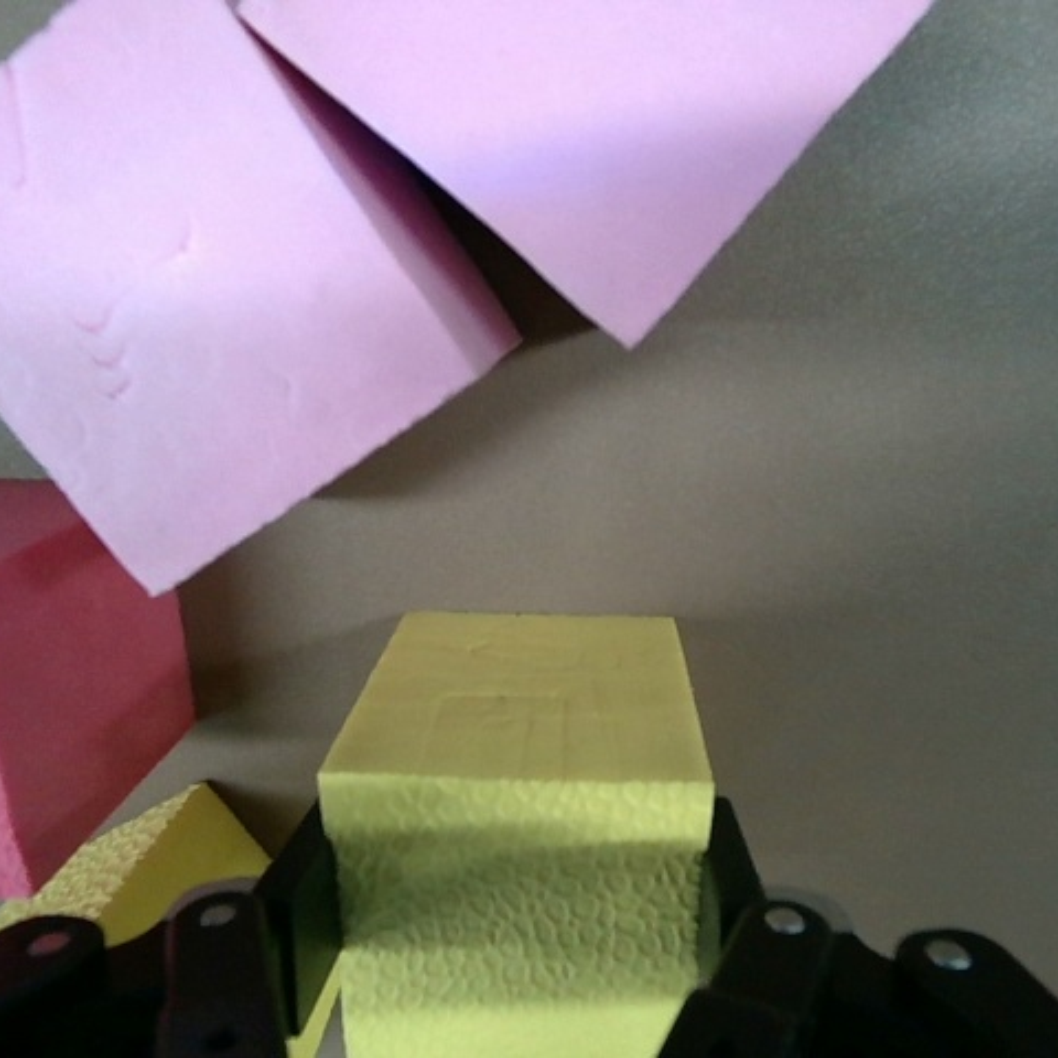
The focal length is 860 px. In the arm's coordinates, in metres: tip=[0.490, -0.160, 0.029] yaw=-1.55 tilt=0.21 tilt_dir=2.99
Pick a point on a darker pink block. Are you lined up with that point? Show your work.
Darker pink block: at (25, 671)
Spot straight below the gripper: (524, 861)
Offset right in the image ≈ -0.081 m
Offset up in the image ≈ 0.047 m
Image right, in the arm's axes = (cos(yaw), sin(yaw)) = (cos(-1.55), sin(-1.55)) = (0.021, -1.000)
Image up, in the arm's axes = (-sin(yaw), cos(yaw)) = (1.000, 0.021)
Move = offset right * image right + offset up * image up = -0.081 * (0.021, -1.000) + 0.047 * (1.000, 0.021) = (0.045, 0.082) m
New position = tip + move = (0.490, -0.160) + (0.045, 0.082) = (0.535, -0.078) m
Distance to move = sqrt(0.045^2 + 0.082^2) = 0.094 m
Lined up (within 0.02 m)? 0.094 >= 0.02, so no
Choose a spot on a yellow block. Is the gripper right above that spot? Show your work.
Yellow block: at (519, 781)
Spot straight below the gripper: (524, 861)
Offset right in the image ≈ 0.004 m
Offset up in the image ≈ 0.034 m
Image right, in the arm's axes = (cos(yaw), sin(yaw)) = (cos(-1.55), sin(-1.55)) = (0.021, -1.000)
Image up, in the arm's axes = (-sin(yaw), cos(yaw)) = (1.000, 0.021)
Move = offset right * image right + offset up * image up = 0.004 * (0.021, -1.000) + 0.034 * (1.000, 0.021) = (0.034, -0.003) m
New position = tip + move = (0.490, -0.160) + (0.034, -0.003) = (0.524, -0.163) m
Distance to move = sqrt(0.034^2 + (-0.003)^2) = 0.034 m
Lined up (within 0.02 m)? 0.034 >= 0.02, so no
